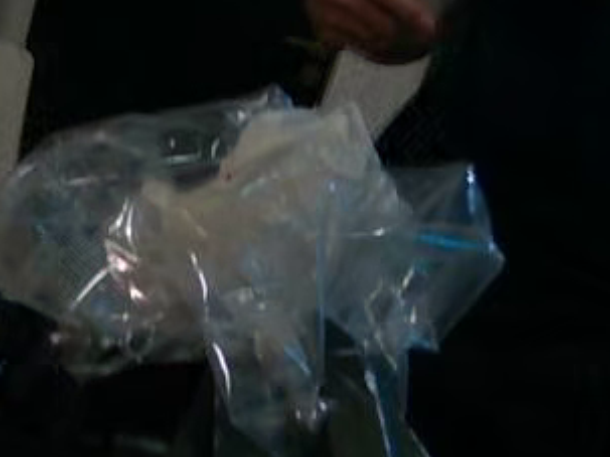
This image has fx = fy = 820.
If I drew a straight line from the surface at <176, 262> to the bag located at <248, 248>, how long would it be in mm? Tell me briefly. Estimated: 10 mm.
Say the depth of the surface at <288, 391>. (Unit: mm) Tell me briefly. 89 mm, roughly.
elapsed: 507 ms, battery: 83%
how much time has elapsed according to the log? 507 ms
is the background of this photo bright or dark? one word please dark
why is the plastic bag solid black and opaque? it isn't, it's clear and see-through
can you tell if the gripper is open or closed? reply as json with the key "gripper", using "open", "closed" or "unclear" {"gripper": "unclear"}
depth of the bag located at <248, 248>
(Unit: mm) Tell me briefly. The bag located at <248, 248> sits about 103 mm away.
